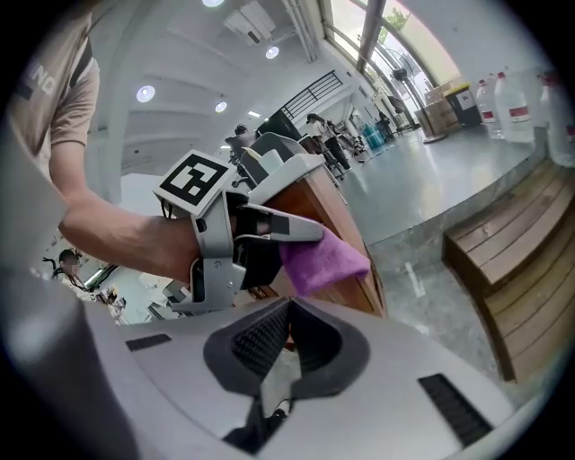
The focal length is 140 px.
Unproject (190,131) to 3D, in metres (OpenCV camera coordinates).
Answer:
(-4.656, -4.666, 4.611)

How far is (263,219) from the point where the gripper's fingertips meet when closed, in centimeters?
7.5

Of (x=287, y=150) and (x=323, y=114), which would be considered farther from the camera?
(x=323, y=114)

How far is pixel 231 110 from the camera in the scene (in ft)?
15.46

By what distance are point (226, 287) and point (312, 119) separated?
11.635ft

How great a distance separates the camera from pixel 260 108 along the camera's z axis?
194.46 inches

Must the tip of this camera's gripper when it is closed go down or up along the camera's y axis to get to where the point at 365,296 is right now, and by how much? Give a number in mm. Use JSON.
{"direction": "down", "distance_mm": 96}

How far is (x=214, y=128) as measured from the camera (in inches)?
202.01

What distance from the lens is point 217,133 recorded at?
17.695 feet

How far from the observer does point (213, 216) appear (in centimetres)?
10.8

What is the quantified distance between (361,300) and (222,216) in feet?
1.09

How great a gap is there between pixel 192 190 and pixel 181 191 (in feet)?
0.04

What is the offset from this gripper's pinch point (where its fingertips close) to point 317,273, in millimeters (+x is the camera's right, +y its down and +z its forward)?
(41, -1, 57)

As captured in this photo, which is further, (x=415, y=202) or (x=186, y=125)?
(x=186, y=125)

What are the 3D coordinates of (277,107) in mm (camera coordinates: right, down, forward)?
(-581, -5625, 4856)

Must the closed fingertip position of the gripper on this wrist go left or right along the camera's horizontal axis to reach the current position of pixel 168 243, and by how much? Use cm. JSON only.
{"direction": "left", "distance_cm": 11.2}

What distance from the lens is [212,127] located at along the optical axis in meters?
5.01

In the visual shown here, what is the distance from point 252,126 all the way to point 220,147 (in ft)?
6.69

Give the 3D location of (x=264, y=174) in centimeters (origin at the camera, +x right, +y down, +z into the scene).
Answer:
(-18.0, -40.3, 91.0)

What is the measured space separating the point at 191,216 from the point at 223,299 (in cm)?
8.1

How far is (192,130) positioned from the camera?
15.255 feet

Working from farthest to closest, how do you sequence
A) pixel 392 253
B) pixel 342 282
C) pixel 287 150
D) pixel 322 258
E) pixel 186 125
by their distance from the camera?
pixel 186 125 → pixel 287 150 → pixel 392 253 → pixel 342 282 → pixel 322 258

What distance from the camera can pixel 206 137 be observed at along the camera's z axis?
5.32 m

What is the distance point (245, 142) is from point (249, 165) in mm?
640

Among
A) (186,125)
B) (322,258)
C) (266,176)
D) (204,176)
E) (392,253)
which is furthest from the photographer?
(186,125)

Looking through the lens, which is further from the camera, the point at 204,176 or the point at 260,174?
the point at 260,174

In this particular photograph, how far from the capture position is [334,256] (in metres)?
0.17
